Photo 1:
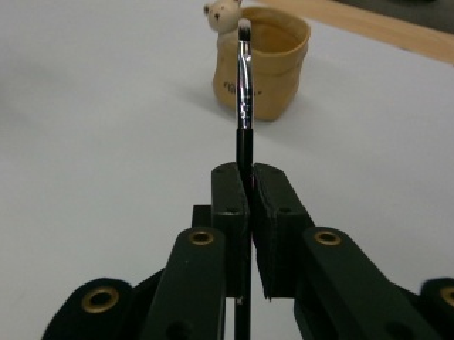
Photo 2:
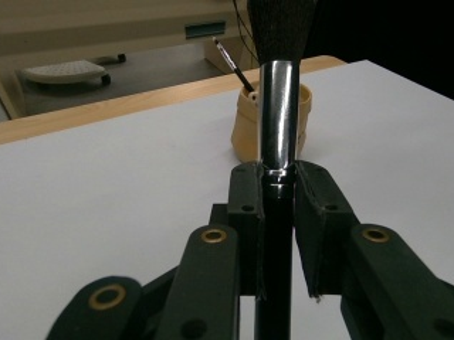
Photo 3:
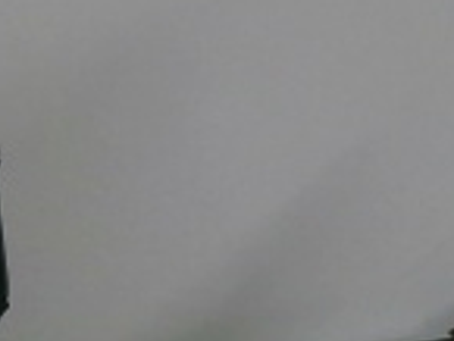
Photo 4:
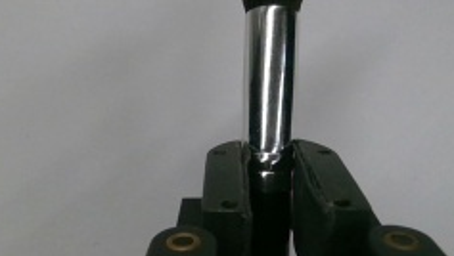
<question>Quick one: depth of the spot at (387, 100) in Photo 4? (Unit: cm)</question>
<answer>17.7</answer>
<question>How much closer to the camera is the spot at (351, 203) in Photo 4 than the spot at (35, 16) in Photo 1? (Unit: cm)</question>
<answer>35.1</answer>
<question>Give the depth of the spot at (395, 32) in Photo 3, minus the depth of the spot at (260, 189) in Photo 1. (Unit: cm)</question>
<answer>12.2</answer>
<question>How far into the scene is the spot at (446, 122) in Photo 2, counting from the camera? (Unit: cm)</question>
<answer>42.9</answer>
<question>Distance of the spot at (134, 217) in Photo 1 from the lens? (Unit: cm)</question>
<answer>24.7</answer>
